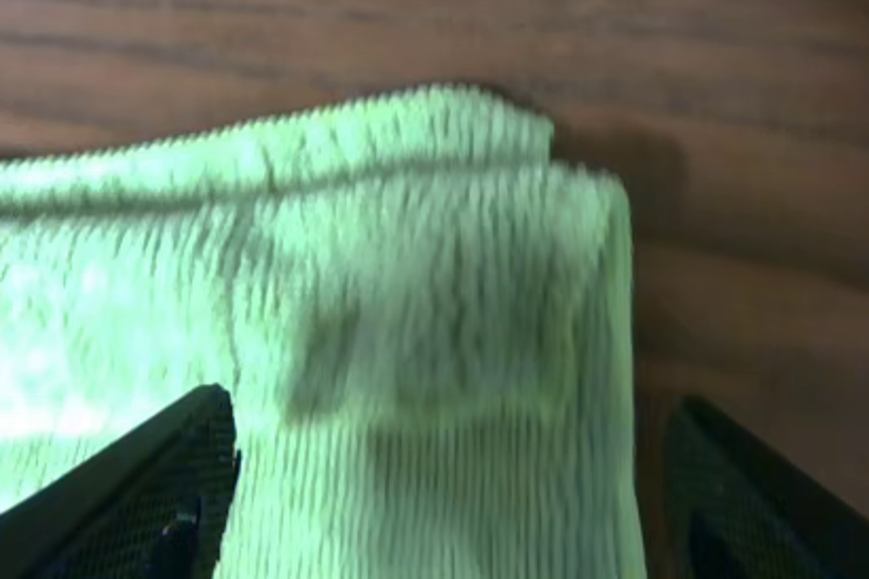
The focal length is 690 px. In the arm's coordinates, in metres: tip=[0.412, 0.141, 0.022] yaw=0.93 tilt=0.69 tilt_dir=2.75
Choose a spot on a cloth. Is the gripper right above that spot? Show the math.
Cloth: at (352, 260)
Going straight down, the gripper lands at: (469, 434)
Offset right in the image ≈ -0.019 m
Offset up in the image ≈ 0.029 m
Image right, in the arm's axes = (cos(yaw), sin(yaw)) = (cos(0.93), sin(0.93)) = (0.598, 0.802)
Image up, in the arm's axes = (-sin(yaw), cos(yaw)) = (-0.802, 0.598)
Move = offset right * image right + offset up * image up = -0.019 * (0.598, 0.802) + 0.029 * (-0.802, 0.598) = (-0.035, 0.002) m
Target = tip + move = (0.412, 0.141) + (-0.035, 0.002) = (0.377, 0.143) m
Distance to move = sqrt((-0.035)^2 + 0.002^2) = 0.035 m
Lined up (within 0.02 m)? 0.035 >= 0.02, so no
